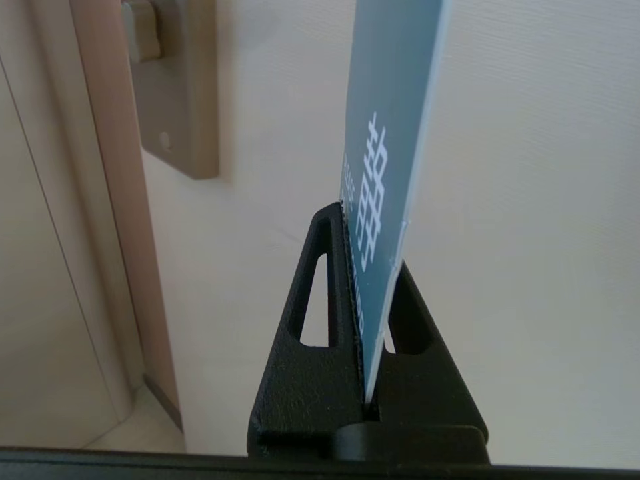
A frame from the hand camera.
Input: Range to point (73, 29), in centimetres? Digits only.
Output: 61.7
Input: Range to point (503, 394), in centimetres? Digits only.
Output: 23.6
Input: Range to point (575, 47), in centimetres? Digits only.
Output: 15.0
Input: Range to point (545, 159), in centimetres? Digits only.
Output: 17.1
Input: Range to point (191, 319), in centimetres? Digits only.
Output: 48.6
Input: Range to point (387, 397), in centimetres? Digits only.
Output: 7.3
